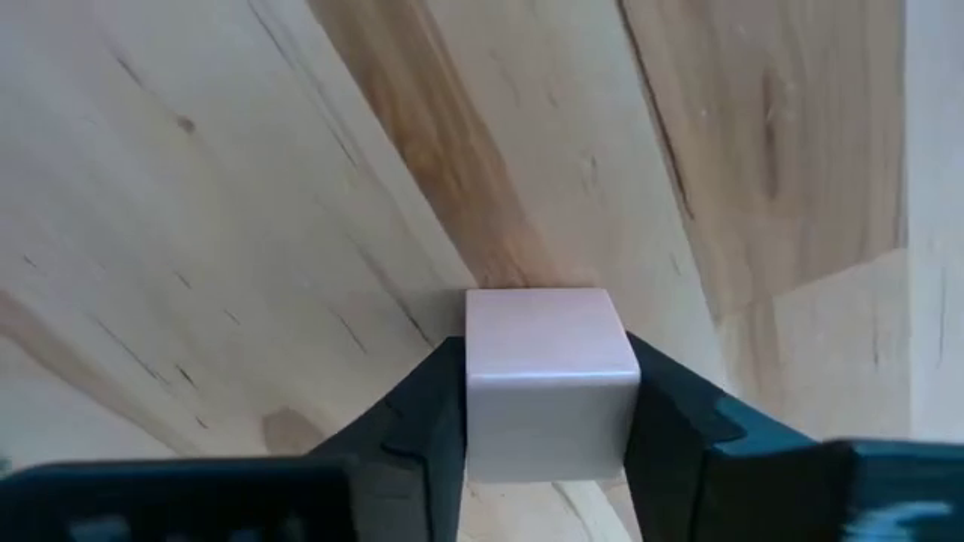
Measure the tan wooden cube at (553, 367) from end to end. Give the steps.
Physical span ≈ 3.8 cm
Opposite edges: (553, 289), (553, 481)
Apparent span = 481 - 289 = 192 px
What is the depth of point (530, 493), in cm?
14.7
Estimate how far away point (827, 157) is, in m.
0.094
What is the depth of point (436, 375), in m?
0.084
